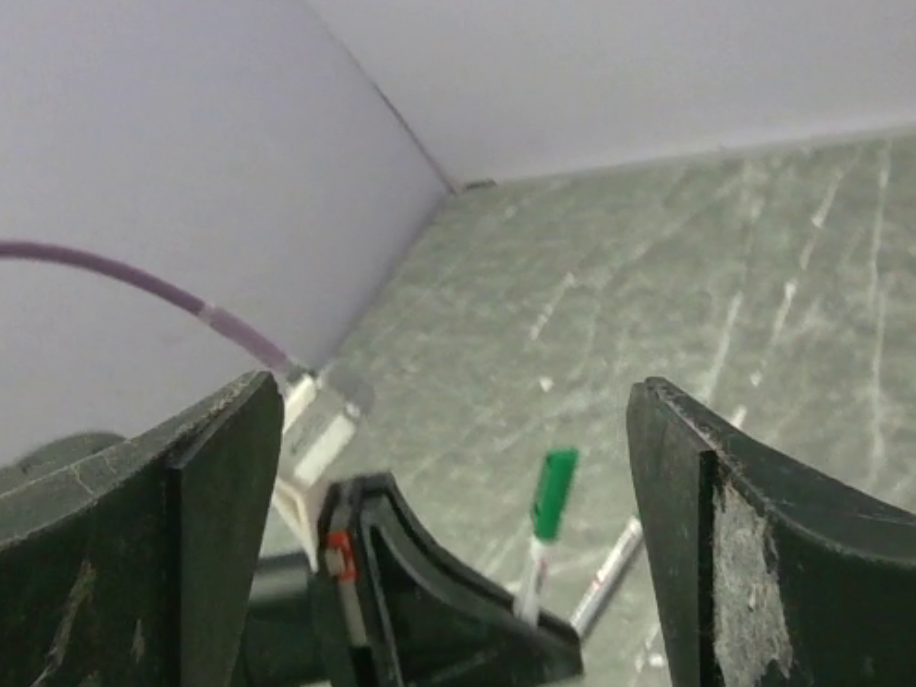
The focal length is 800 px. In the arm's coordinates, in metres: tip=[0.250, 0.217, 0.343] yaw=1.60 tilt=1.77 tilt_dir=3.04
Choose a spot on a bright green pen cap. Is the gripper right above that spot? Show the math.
Bright green pen cap: pixel (560, 458)
Where the gripper would land: below the image
Offset right in the image ≈ -0.051 m
Offset up in the image ≈ 0.129 m
Image right, in the arm's axes = (cos(yaw), sin(yaw)) = (cos(1.60), sin(1.60)) = (-0.029, 1.000)
Image up, in the arm's axes = (-sin(yaw), cos(yaw)) = (-1.000, -0.029)
Move = offset right * image right + offset up * image up = -0.051 * (-0.029, 1.000) + 0.129 * (-1.000, -0.029) = (-0.128, -0.055) m
Target = tip + move = (0.250, 0.217) + (-0.128, -0.055) = (0.122, 0.162) m
Distance to move = sqrt((-0.128)^2 + (-0.055)^2) = 0.139 m
Lined up (within 0.02 m)? 0.139 >= 0.02, so no
